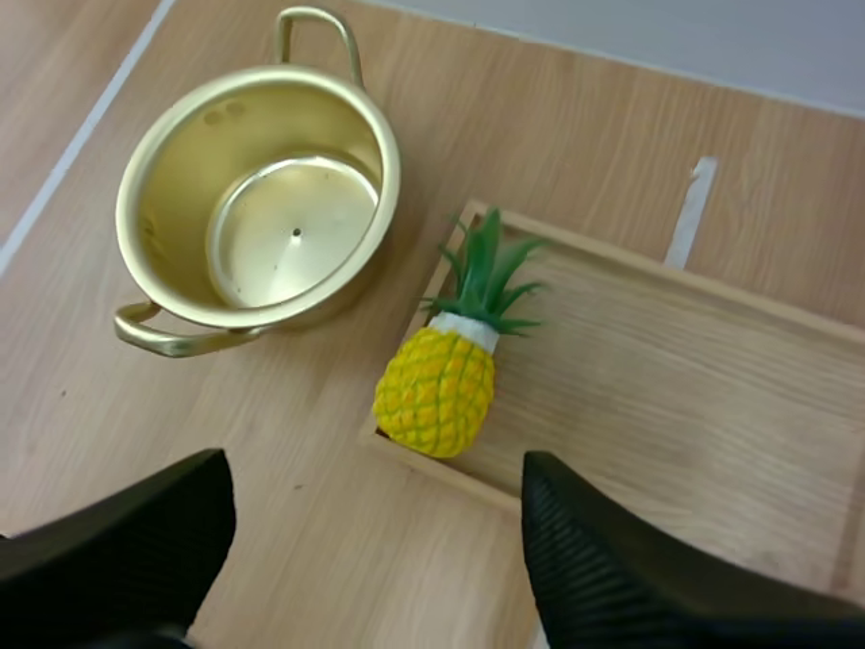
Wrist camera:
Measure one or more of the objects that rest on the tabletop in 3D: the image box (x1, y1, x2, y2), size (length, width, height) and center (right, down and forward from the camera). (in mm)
- gold metal pot: [115, 7, 400, 357], [201, 164, 91], [-103, -64, 314] mm

